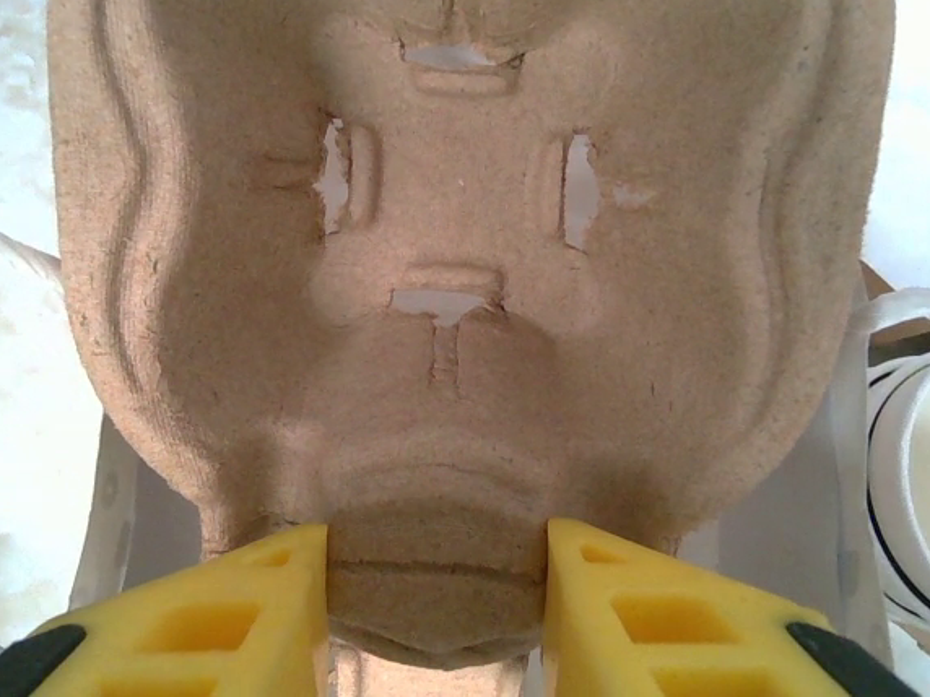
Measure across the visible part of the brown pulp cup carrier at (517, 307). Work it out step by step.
Physical size ≈ 10.1 cm
Edge pixels: (67, 307), (847, 307)
Apparent size = 847 − 67 = 780 px
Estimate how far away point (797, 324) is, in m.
0.083
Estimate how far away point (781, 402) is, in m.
0.085
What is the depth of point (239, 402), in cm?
9.6
